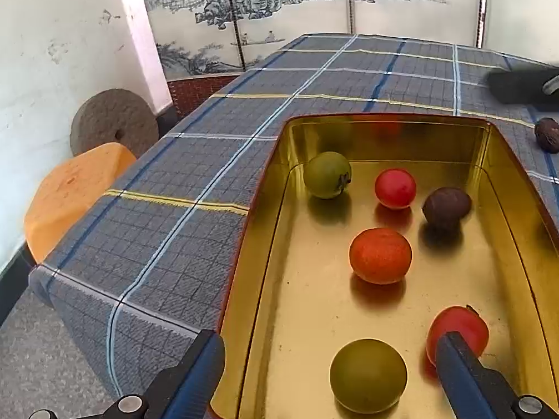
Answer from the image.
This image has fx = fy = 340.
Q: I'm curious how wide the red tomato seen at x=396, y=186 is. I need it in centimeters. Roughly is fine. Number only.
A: 3
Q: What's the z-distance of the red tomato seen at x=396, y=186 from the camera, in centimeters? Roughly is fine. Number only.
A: 24
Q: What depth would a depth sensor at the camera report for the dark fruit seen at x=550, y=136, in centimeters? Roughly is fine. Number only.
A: 29
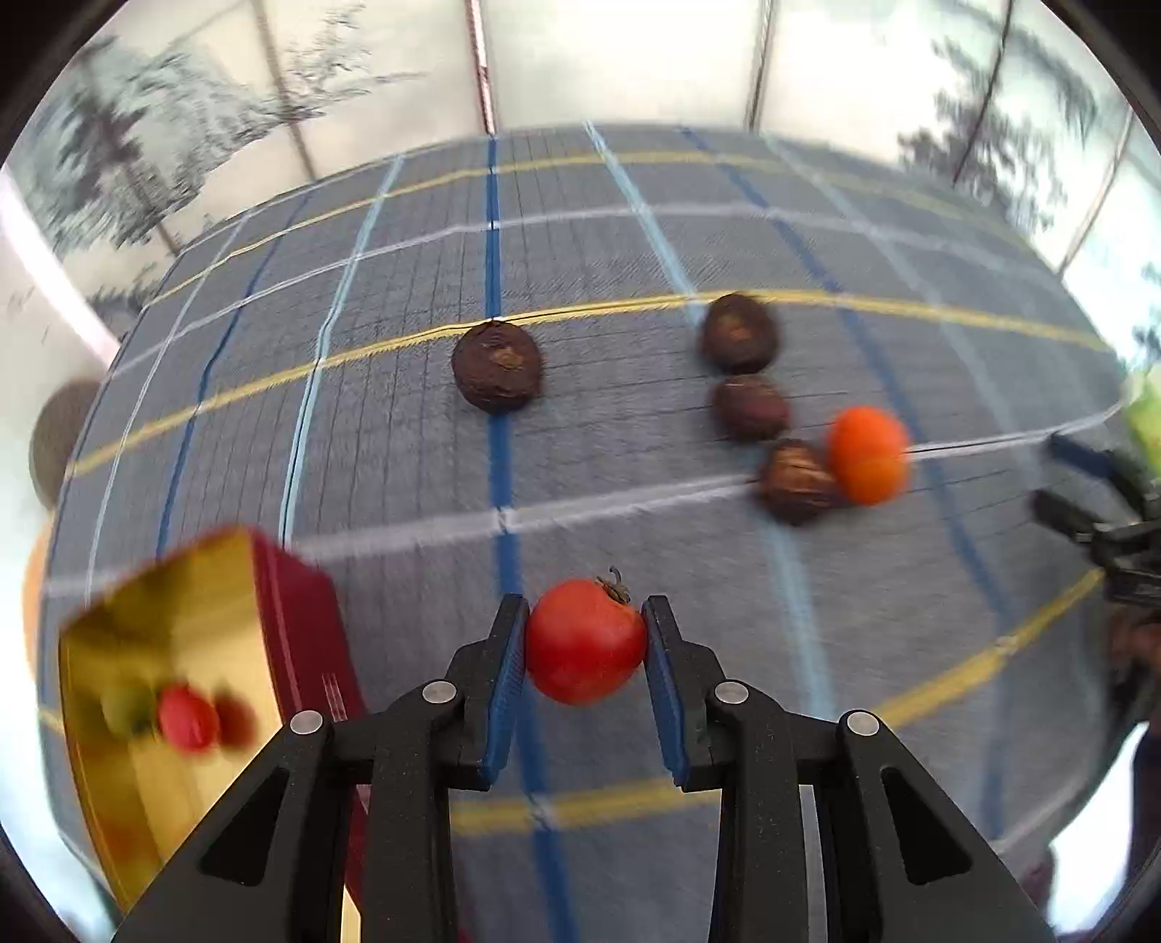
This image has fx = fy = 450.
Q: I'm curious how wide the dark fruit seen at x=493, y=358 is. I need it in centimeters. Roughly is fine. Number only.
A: 4
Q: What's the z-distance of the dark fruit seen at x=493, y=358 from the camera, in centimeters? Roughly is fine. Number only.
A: 17
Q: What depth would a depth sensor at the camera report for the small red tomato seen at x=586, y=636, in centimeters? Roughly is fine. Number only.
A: 10
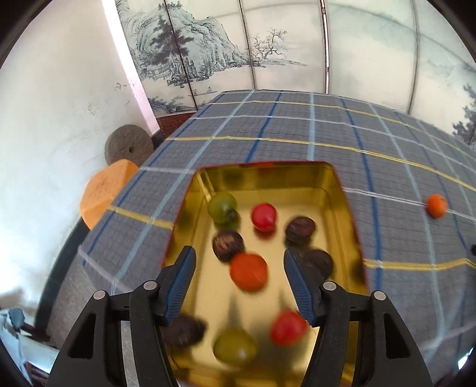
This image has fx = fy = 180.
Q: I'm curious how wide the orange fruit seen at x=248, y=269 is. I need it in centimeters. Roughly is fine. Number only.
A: 3
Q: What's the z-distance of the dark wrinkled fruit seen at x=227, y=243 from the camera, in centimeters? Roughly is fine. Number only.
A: 19
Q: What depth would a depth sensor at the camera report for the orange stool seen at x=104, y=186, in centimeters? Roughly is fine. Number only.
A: 63
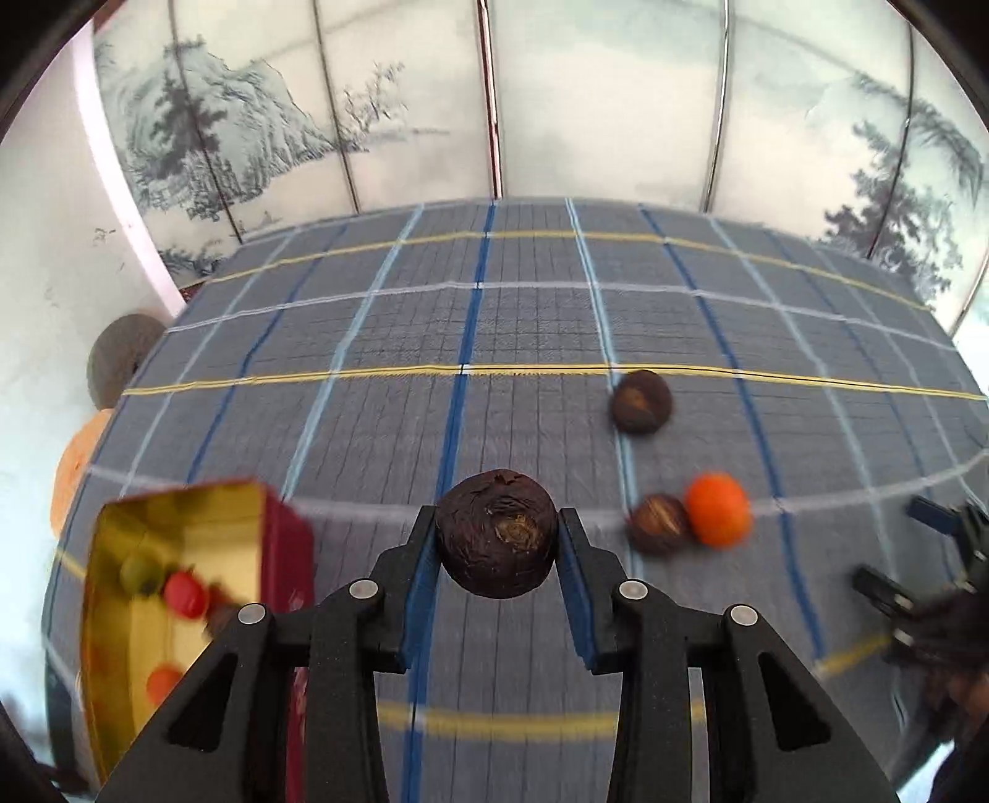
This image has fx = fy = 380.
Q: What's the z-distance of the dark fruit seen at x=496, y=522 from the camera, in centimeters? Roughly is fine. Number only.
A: 10
